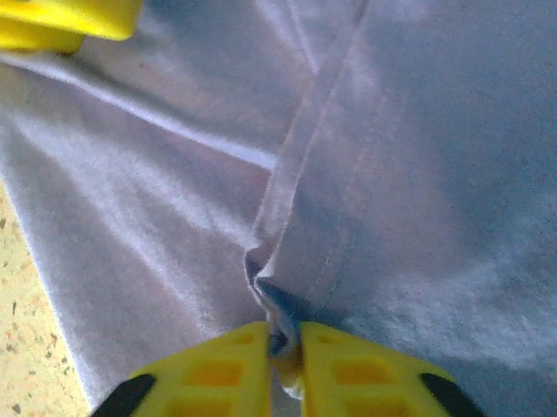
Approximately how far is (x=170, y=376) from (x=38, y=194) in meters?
0.077

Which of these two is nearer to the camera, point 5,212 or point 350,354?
point 350,354

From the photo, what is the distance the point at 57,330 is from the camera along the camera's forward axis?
10.2cm

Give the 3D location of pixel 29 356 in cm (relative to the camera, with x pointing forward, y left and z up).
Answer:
(10.2, 7.6, -4.4)

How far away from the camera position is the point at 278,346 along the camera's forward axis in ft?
0.282

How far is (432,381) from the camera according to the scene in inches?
2.38

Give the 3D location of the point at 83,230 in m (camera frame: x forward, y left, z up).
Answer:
(0.104, 0.061, -0.006)

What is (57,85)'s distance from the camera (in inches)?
4.16

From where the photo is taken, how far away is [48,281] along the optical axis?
0.103m

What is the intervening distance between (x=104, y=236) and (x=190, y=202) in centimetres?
2.9

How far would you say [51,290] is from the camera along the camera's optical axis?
102 mm

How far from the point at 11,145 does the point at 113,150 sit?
33 mm

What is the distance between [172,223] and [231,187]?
0.068 feet

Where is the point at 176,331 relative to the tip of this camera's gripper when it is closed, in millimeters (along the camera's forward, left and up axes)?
(7, 32, -1)

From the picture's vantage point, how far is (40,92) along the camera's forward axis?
0.105 meters

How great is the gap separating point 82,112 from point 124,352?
0.075m

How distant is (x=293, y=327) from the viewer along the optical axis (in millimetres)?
88

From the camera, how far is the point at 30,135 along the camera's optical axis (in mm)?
105

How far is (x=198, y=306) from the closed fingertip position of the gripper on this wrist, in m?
0.026

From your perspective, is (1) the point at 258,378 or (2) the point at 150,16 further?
(2) the point at 150,16

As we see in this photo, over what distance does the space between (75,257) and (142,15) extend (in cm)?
7.7

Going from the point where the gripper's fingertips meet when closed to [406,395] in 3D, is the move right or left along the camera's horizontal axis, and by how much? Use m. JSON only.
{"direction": "right", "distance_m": 0.020}

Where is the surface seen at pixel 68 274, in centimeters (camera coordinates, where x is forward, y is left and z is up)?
(10.3, 6.5, -1.9)
